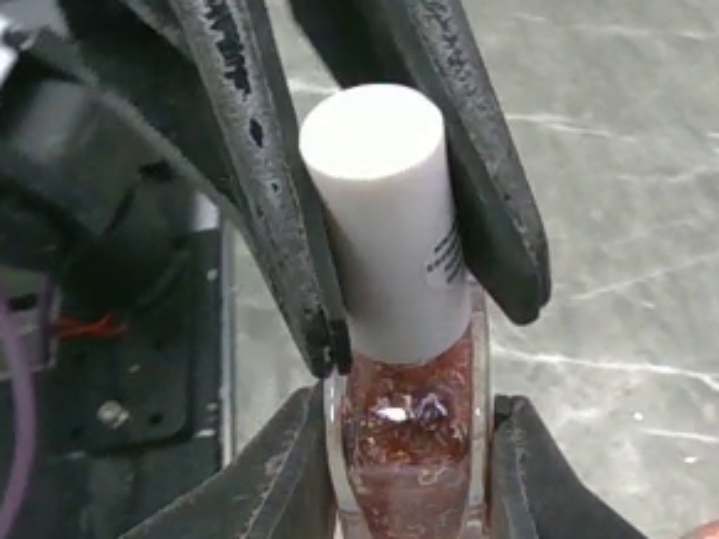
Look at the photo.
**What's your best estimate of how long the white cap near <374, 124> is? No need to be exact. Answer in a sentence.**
The overall length of the white cap near <374, 124> works out to 0.03 meters.

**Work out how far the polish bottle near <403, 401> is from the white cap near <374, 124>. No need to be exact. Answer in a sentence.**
The distance separating the polish bottle near <403, 401> and the white cap near <374, 124> is roughly 0.03 meters.

